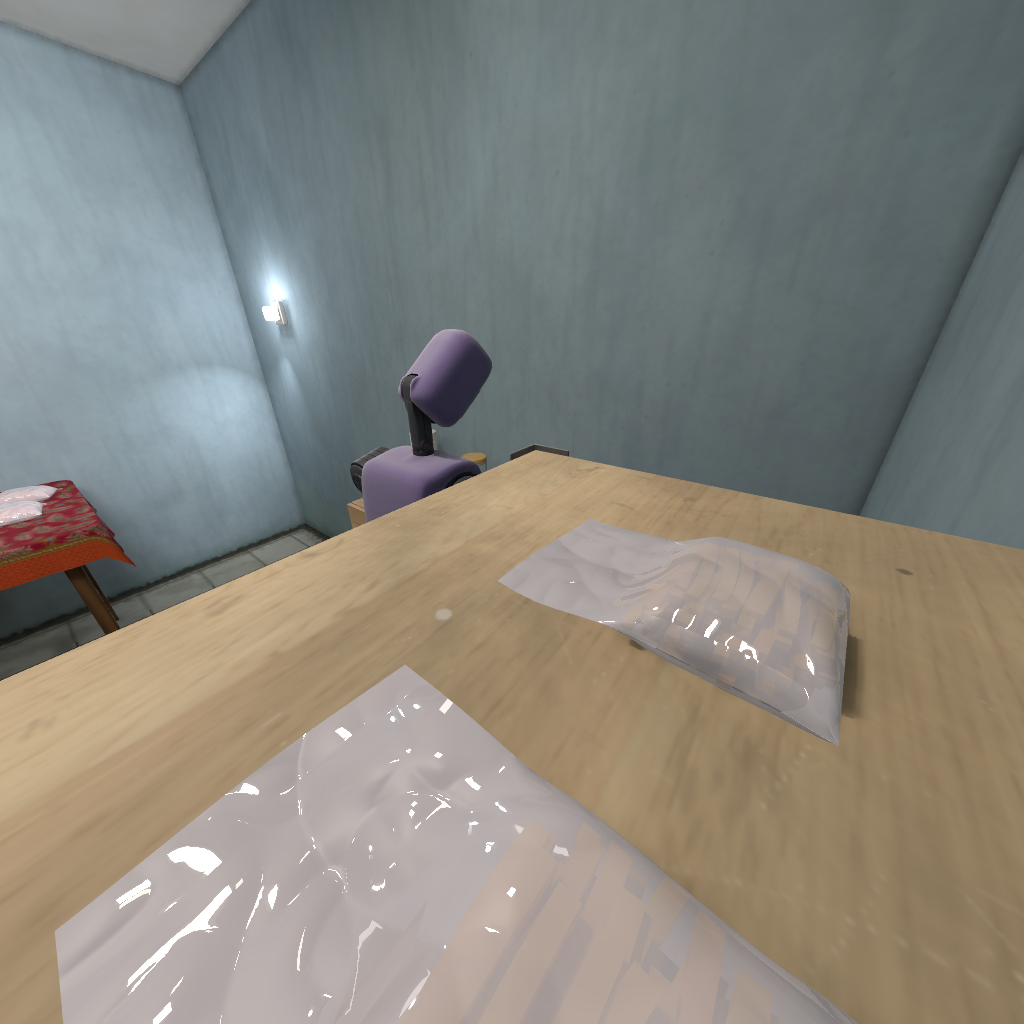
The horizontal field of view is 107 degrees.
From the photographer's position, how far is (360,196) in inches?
58.41

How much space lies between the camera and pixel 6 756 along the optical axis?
102 mm

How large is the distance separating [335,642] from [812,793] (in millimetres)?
147

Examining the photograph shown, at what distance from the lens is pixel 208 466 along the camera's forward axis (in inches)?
97.89

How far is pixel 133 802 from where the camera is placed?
92mm

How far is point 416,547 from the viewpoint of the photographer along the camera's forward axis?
196 millimetres

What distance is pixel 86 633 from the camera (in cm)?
201.4

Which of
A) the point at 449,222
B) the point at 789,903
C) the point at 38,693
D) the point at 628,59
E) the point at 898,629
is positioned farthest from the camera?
the point at 449,222

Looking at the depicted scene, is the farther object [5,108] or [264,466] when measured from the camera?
[264,466]

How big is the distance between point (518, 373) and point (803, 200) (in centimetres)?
81.9

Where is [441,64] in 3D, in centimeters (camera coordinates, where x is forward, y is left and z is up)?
(111.0, 20.9, 132.4)

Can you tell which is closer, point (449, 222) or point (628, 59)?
point (628, 59)

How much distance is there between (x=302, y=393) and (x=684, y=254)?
7.389ft

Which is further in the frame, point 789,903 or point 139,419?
point 139,419

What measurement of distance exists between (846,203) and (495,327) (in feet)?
3.037

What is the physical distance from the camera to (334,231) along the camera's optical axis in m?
1.646

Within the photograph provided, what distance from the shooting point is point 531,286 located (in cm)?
118.8

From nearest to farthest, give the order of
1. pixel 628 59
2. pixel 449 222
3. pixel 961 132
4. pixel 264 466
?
pixel 961 132, pixel 628 59, pixel 449 222, pixel 264 466

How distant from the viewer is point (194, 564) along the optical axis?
8.421ft

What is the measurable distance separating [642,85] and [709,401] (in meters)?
0.730

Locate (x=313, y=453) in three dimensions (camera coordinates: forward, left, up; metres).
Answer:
(2.562, 1.355, 0.399)

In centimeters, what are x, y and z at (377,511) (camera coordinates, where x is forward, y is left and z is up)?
(67.5, 24.2, 0.1)

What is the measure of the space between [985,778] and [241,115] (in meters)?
2.876
